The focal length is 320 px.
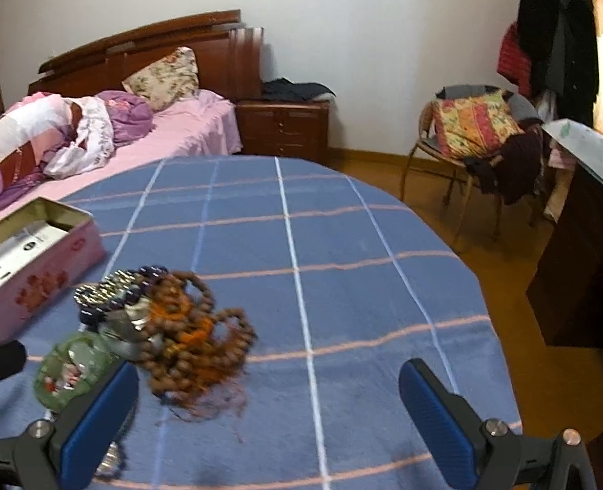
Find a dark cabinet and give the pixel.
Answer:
(593,250)

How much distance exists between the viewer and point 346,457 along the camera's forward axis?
13.6cm

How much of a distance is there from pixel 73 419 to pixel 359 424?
145 mm

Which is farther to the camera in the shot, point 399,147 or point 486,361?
point 399,147

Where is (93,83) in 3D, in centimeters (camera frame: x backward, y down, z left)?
(-165.2, -119.5, 141.2)

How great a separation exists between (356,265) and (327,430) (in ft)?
0.495

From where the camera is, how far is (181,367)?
15.9 centimetres

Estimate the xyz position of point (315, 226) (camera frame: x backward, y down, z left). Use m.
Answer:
(-0.324, -0.019, -0.015)

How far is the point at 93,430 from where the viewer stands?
61mm

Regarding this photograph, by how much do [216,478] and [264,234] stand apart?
0.230 meters

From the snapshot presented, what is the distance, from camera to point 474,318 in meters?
0.213

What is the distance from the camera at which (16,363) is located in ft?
0.318

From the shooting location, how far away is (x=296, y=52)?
1.758 meters

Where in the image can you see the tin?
(19, 265)

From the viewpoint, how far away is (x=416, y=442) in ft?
0.460

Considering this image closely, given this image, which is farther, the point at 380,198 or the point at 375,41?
the point at 375,41

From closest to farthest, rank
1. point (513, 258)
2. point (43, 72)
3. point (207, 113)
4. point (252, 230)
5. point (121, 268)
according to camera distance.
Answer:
point (121, 268), point (252, 230), point (513, 258), point (207, 113), point (43, 72)

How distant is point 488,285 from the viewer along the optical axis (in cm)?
113.7

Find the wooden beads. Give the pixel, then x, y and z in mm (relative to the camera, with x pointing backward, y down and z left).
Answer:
[198,337], at (-168, 53, 59)

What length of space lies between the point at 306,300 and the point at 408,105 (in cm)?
206.6
